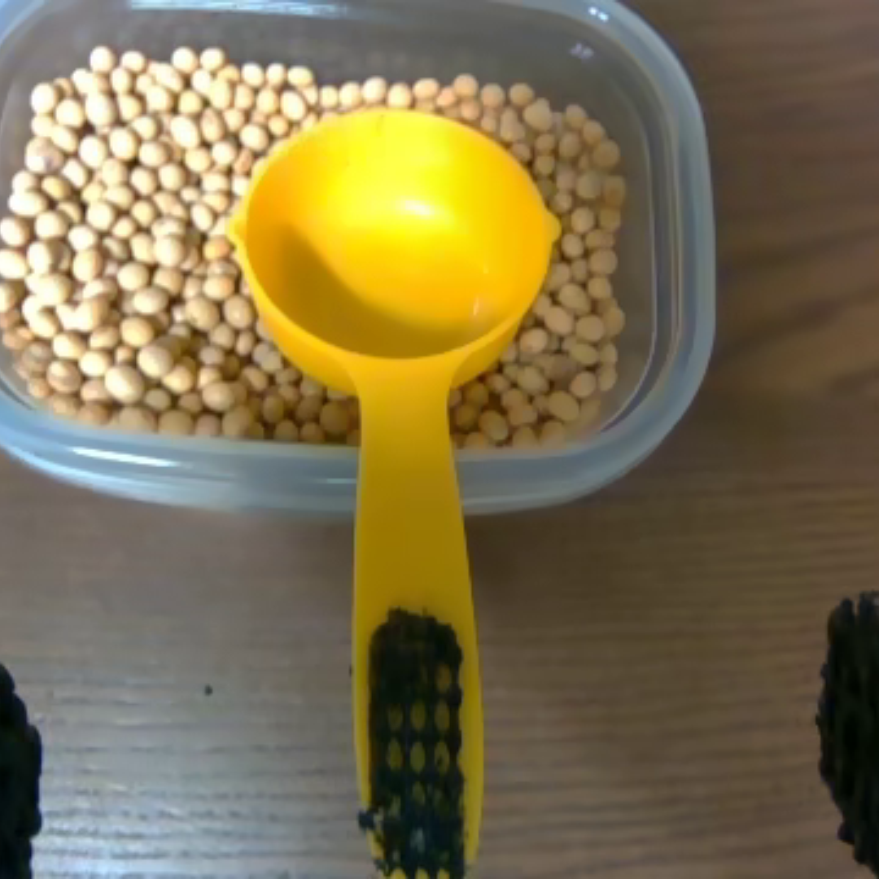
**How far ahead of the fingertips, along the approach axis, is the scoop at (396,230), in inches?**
5 in in the pointing direction.

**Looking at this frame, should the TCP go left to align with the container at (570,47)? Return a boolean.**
False

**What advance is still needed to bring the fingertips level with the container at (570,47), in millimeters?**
132 mm in the pointing direction.

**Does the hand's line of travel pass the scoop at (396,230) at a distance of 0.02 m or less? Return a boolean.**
False

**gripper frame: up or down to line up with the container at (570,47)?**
It's up.

